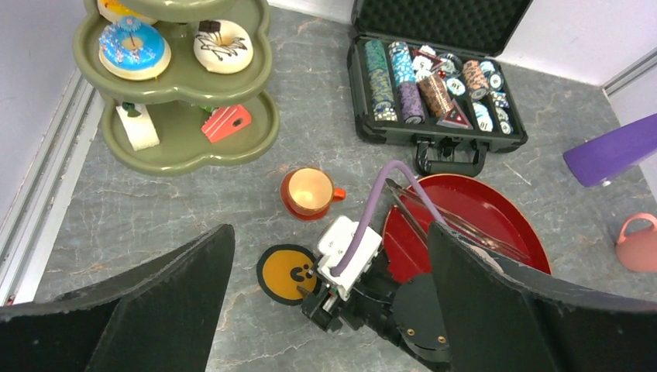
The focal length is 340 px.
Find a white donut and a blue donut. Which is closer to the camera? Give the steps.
White donut: at (222, 40), depth: about 40.0 cm
Blue donut: at (133, 60), depth: about 35.2 cm
Depths: 35.2 < 40.0
Closer: blue donut
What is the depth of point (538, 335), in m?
0.068
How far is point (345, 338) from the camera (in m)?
0.442
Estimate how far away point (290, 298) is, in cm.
44.3
